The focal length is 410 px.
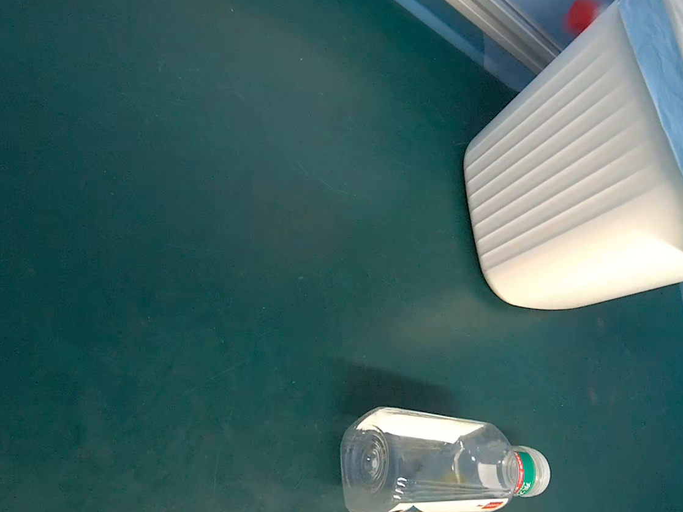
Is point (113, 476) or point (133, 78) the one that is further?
point (133, 78)

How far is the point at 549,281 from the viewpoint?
0.368m

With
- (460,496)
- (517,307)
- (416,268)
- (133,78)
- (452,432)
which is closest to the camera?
(460,496)

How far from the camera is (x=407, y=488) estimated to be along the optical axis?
238 millimetres

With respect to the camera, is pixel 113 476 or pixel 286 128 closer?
pixel 113 476

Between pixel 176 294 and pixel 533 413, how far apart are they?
356 millimetres

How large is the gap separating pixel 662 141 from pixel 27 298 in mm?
406

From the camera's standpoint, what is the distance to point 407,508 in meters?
0.243

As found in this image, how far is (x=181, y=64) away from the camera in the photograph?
340mm

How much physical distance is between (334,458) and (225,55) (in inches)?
12.00

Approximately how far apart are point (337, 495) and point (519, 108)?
1.183ft

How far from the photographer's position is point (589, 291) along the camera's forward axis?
0.356 m

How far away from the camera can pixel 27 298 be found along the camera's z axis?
25.1cm

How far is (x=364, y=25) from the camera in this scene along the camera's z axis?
45.2 cm

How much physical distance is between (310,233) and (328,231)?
16mm

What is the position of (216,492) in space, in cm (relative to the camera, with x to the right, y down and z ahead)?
(-7.5, 13.6, 25.7)

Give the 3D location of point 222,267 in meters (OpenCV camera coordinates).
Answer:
(-0.080, 0.010, 0.303)

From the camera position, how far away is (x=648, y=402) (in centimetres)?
51.4

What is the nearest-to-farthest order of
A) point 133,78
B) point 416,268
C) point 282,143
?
point 133,78 < point 282,143 < point 416,268

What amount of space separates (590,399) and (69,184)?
53.7cm

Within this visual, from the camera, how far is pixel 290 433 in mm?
287

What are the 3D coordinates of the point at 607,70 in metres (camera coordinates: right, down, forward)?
(0.211, -0.137, 0.310)

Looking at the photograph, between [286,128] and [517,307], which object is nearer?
[286,128]
